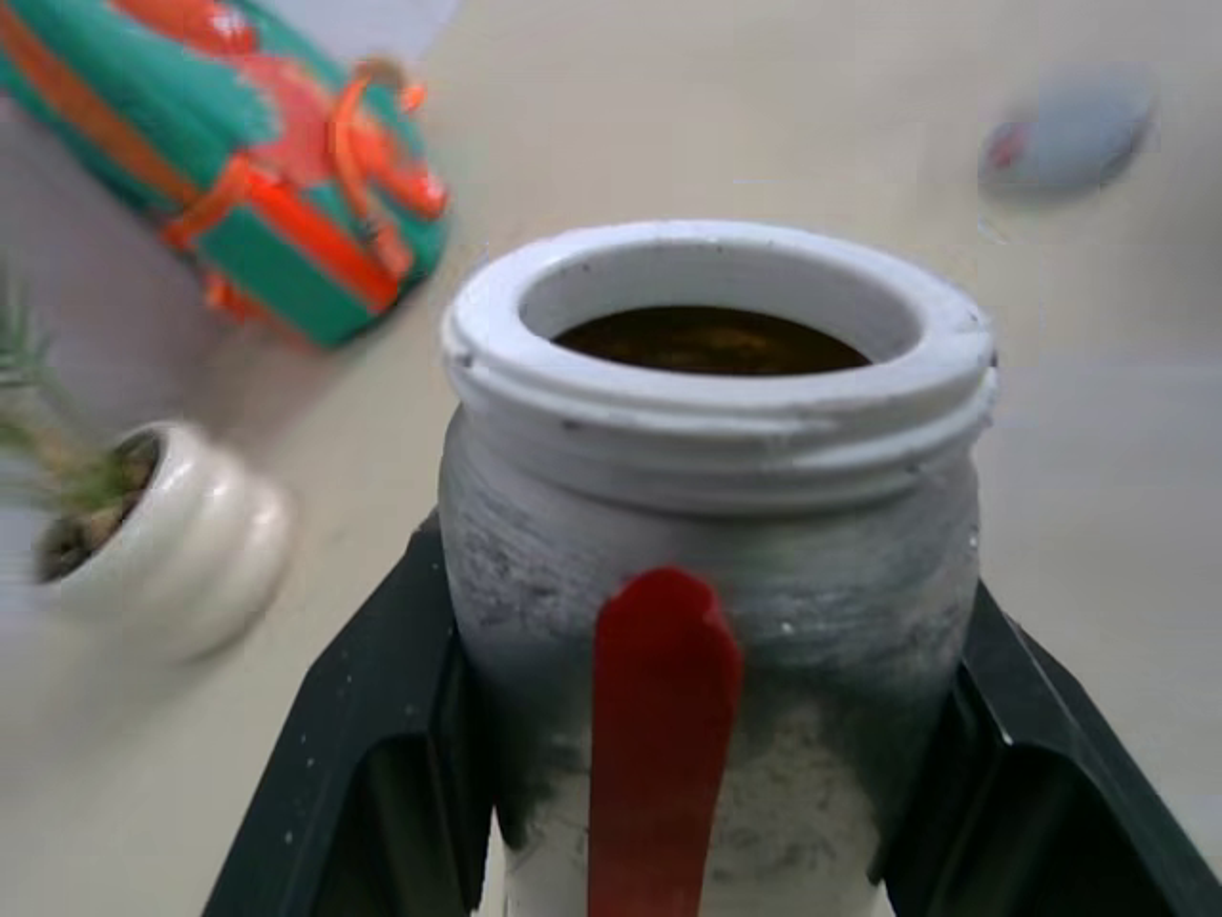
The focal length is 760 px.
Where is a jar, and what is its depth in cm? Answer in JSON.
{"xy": [812, 495], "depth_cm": 5.2}
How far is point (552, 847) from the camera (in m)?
0.067
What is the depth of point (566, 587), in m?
0.055
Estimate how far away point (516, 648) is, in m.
0.059
